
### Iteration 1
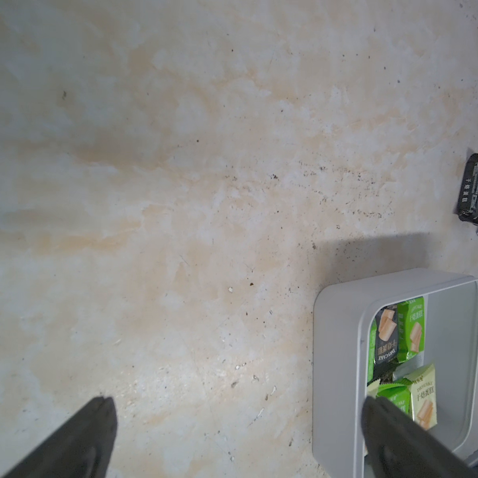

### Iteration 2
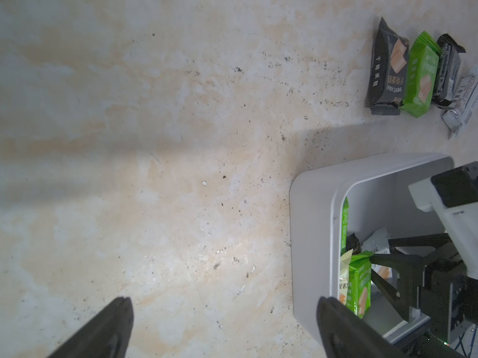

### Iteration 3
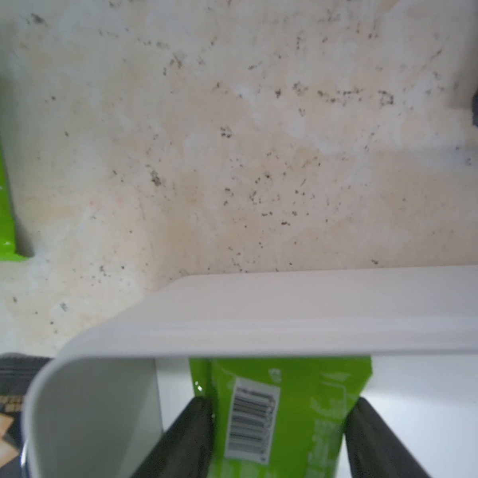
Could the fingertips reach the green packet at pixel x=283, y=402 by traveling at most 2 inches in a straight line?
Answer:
yes
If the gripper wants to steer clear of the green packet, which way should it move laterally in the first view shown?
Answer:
left
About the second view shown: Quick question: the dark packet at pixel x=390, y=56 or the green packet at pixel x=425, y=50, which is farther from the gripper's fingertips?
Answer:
the green packet
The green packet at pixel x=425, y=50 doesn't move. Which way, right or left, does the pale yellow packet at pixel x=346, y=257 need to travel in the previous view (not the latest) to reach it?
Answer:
right
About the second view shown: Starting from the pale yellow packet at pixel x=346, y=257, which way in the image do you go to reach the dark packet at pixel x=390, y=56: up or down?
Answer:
up
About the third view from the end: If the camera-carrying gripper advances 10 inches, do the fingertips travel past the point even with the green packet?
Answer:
yes
